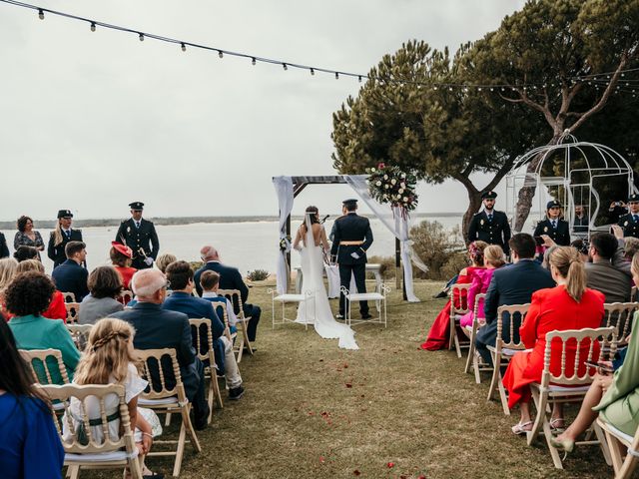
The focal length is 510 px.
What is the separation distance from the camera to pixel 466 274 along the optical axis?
5742 mm

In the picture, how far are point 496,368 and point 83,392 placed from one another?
10.4 feet

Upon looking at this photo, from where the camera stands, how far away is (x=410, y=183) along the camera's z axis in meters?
9.30

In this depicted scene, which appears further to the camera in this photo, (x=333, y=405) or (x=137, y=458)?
(x=333, y=405)

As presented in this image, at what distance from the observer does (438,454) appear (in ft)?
11.1

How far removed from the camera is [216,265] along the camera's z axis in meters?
5.76

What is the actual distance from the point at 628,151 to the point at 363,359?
13792mm

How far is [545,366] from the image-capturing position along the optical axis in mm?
3170

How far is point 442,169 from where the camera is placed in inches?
627

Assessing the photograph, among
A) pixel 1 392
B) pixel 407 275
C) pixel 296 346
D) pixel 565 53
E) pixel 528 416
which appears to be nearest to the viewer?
pixel 1 392

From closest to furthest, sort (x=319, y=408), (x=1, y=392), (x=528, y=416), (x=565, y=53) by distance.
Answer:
(x=1, y=392)
(x=528, y=416)
(x=319, y=408)
(x=565, y=53)

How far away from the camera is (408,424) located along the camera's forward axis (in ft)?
12.8

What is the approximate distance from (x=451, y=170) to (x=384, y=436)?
1339 centimetres

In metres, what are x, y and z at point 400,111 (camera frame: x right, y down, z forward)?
(2.62, -4.13, 16.55)

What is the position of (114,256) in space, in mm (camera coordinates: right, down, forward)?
(-2265, 193, 5672)

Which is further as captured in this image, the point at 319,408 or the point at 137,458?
the point at 319,408

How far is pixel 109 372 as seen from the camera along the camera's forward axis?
2.48 meters

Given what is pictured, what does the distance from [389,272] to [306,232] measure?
822cm

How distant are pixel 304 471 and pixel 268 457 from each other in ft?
1.04

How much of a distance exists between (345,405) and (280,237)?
5.42m

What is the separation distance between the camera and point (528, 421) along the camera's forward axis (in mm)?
3594

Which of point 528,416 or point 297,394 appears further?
point 297,394

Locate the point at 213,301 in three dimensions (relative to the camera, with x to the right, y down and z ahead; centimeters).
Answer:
(-98, 57, 473)
